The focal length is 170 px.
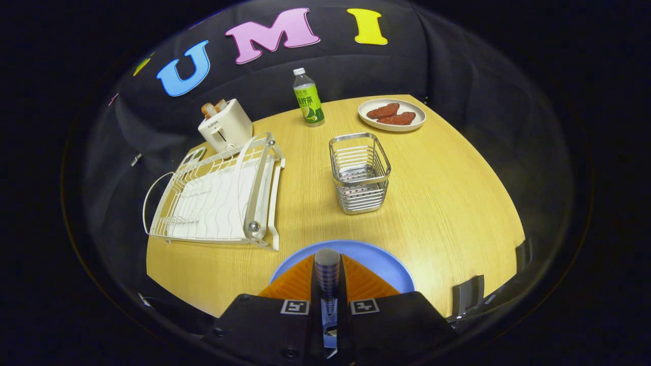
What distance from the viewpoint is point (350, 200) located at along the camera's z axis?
24.0cm

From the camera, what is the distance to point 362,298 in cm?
7.3

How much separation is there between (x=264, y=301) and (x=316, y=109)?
1.527 ft

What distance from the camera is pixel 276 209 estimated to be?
29.7cm

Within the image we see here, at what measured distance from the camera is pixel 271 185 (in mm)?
323

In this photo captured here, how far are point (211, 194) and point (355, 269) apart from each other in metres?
0.413

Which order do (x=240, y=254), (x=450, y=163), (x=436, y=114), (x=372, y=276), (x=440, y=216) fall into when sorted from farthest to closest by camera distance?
(x=436, y=114) → (x=450, y=163) → (x=240, y=254) → (x=440, y=216) → (x=372, y=276)

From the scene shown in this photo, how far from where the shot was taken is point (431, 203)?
0.246 meters

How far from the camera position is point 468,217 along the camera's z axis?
8.17 inches

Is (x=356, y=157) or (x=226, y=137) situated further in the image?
(x=226, y=137)

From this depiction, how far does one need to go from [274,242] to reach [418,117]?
49.3 centimetres

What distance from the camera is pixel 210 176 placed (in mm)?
407

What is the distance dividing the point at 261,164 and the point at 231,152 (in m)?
0.157

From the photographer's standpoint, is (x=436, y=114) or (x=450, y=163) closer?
(x=450, y=163)

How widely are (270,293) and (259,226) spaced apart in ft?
0.458

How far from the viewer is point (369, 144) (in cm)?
36.5

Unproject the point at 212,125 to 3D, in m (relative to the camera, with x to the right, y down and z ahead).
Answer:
(-0.323, -0.205, 0.342)

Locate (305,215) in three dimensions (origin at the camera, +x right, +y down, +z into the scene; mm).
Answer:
(-42, 50, 279)

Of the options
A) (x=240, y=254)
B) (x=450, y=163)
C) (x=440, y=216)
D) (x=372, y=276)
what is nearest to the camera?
(x=372, y=276)

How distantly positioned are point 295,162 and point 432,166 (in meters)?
0.296

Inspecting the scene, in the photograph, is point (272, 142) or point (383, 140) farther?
point (383, 140)

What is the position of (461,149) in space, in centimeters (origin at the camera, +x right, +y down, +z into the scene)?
(32.3, -11.3, 30.4)

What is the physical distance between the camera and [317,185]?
31.5 cm
